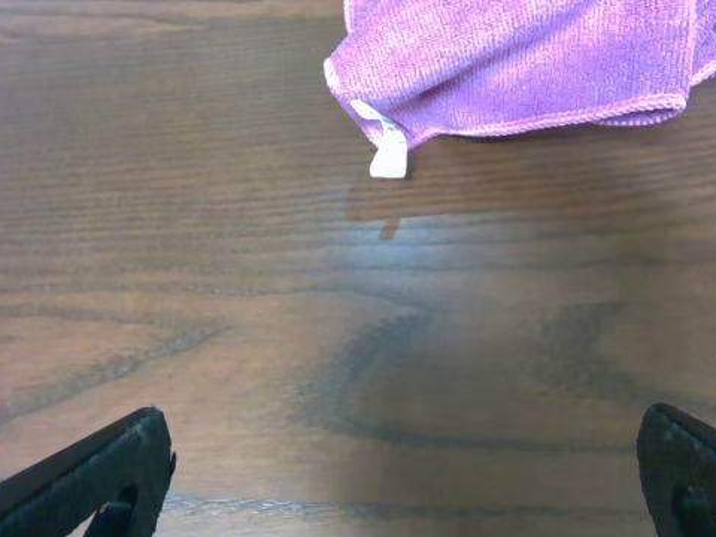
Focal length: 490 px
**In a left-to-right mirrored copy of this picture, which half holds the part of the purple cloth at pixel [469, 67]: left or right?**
left

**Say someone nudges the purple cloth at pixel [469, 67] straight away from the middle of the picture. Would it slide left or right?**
right

